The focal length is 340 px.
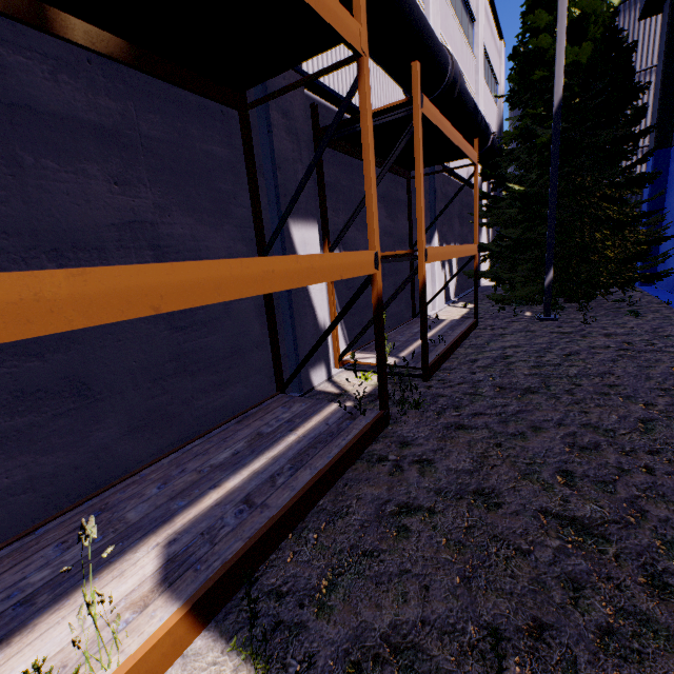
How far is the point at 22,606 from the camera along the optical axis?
7.09 ft

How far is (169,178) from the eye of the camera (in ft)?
12.4

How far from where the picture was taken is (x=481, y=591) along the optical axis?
2.21 metres

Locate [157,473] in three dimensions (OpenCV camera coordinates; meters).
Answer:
(-1.85, 1.41, 3.48)

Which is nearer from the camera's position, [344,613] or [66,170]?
[344,613]

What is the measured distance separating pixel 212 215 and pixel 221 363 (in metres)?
1.91

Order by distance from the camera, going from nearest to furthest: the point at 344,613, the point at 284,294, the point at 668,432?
1. the point at 344,613
2. the point at 668,432
3. the point at 284,294

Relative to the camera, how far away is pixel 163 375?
3832 mm

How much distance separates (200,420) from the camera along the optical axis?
14.0 feet

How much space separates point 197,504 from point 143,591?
0.79m

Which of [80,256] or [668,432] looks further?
[668,432]

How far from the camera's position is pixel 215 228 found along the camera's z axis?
14.2ft

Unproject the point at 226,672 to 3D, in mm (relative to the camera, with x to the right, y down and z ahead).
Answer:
(-618, 1884, 1893)

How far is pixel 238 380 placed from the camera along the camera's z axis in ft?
15.6

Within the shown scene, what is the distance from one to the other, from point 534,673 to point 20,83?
5305 mm

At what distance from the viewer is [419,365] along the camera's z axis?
19.7 feet

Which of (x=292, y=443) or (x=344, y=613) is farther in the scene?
(x=292, y=443)

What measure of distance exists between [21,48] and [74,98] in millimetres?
401

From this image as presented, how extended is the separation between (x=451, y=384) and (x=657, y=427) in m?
2.50

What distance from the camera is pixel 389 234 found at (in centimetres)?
883

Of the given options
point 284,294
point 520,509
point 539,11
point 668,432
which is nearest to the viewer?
point 520,509

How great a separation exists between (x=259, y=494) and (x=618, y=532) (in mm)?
2864

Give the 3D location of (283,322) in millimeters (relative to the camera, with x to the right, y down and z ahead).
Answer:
(-866, -231, 5484)
